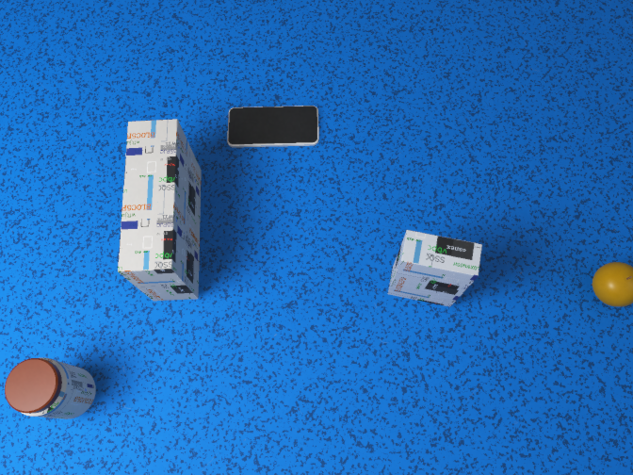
point (114, 251) camera range (millimetres) = 874
camera-nearest of the jar @ (49, 388) and the phone @ (273, 126) = jar
depth reading for the box @ (434, 268) (millimetres) = 689
the jar @ (49, 388) to point (312, 121) straight line (millimetres) = 538
sensor-to-point (196, 295) distance (millimetres) = 835
closer to viewer point (366, 45) vs point (175, 294) = point (175, 294)
